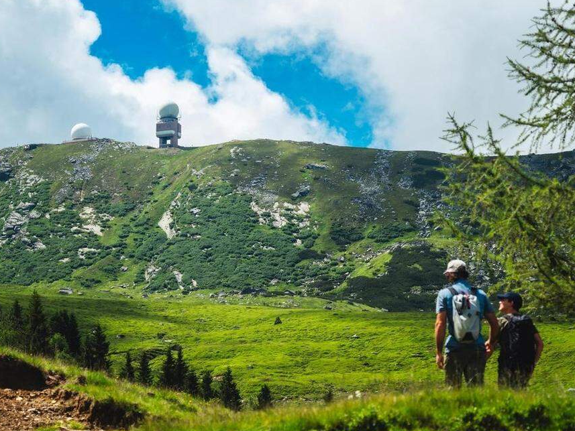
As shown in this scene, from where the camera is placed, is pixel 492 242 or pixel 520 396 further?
pixel 492 242

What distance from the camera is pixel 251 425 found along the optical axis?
875cm

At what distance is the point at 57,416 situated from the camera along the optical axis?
46.5 feet

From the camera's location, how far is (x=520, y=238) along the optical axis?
12.1 meters

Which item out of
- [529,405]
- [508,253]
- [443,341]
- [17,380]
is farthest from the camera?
[17,380]

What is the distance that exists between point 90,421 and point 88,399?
25.8 inches

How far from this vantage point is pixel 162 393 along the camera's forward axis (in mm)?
17563

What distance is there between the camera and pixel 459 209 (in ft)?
43.8

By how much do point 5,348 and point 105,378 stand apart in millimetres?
2993

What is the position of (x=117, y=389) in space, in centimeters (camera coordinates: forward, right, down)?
(1567, -464, 475)

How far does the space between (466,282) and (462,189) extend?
271cm

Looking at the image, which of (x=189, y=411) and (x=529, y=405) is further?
(x=189, y=411)

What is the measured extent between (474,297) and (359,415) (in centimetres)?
337

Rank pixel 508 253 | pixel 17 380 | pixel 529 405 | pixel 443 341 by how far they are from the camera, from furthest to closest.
pixel 17 380 > pixel 508 253 > pixel 443 341 > pixel 529 405

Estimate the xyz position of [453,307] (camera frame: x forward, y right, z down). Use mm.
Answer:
(10554, 2998, 1664)

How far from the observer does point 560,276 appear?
12.2 metres

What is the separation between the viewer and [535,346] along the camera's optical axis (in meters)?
10.9

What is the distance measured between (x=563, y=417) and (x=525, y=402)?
504 millimetres

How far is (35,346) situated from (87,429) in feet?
198

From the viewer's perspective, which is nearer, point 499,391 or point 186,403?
point 499,391

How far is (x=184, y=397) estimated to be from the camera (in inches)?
739

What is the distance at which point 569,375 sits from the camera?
70.6 m

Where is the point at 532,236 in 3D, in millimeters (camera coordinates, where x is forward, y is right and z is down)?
(12013, 5032, 441)
